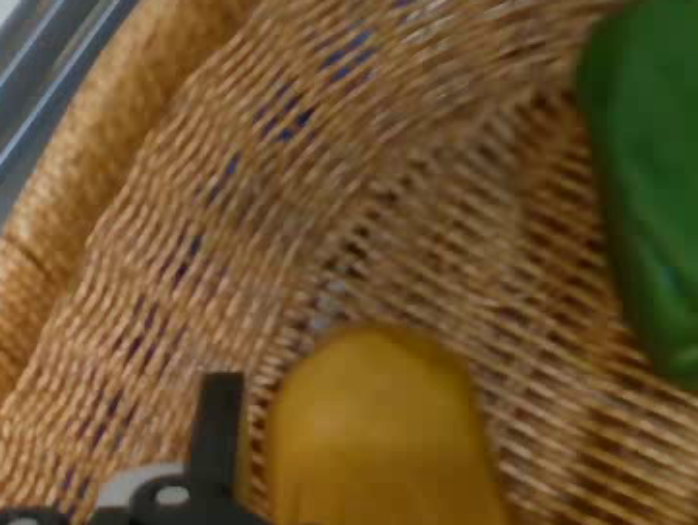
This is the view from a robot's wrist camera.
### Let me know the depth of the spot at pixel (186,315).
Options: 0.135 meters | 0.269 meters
0.269 meters

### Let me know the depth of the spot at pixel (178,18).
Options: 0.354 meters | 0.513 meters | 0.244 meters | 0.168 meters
0.244 meters

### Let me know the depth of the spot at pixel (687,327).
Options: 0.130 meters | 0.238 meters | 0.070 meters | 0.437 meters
0.238 meters

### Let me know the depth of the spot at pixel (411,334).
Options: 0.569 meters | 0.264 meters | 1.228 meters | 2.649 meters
0.264 meters

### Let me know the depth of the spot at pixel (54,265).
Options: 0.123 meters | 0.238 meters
0.238 meters

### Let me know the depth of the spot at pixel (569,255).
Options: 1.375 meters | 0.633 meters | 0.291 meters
0.291 meters

